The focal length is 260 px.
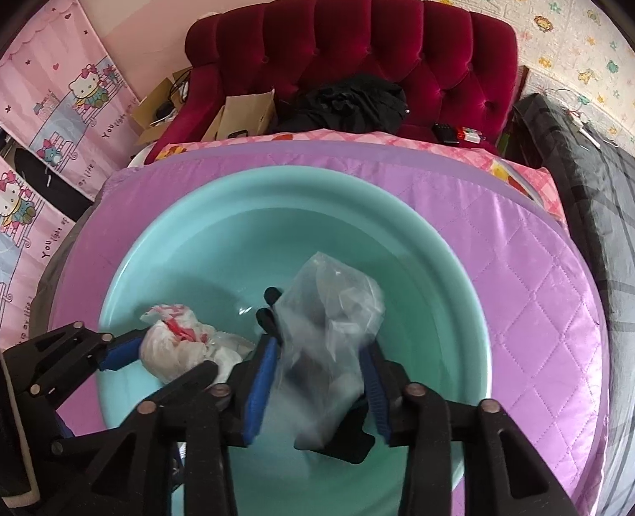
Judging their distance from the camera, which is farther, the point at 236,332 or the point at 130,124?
the point at 130,124

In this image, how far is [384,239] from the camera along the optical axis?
0.510 ft

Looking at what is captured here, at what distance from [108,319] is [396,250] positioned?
0.219m

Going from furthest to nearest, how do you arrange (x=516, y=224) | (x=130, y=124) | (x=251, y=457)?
(x=130, y=124) > (x=516, y=224) > (x=251, y=457)

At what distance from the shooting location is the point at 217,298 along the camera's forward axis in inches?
8.74

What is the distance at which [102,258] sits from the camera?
0.285 metres

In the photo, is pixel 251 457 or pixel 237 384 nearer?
pixel 237 384

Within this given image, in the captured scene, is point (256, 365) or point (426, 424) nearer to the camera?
point (426, 424)

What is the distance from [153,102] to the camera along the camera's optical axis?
2.818 ft

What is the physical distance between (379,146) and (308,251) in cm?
18.4

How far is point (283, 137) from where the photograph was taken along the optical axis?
35.5cm

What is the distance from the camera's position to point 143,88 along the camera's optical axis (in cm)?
96.0

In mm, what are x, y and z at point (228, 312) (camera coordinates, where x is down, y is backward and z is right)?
(49, -223, -82)

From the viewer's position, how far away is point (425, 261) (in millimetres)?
138

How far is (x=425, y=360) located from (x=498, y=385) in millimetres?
102

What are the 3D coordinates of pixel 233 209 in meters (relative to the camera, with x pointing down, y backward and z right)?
(-0.038, -0.187, -0.064)

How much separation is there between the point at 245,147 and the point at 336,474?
381 mm

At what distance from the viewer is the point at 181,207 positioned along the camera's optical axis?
6.85 inches

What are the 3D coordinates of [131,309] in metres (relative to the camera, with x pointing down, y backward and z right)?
(0.039, -0.166, -0.152)

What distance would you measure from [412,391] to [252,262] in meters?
0.175

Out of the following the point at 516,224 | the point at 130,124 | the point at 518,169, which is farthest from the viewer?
the point at 130,124

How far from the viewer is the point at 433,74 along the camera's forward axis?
2.111 ft

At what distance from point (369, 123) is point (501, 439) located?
0.768 m
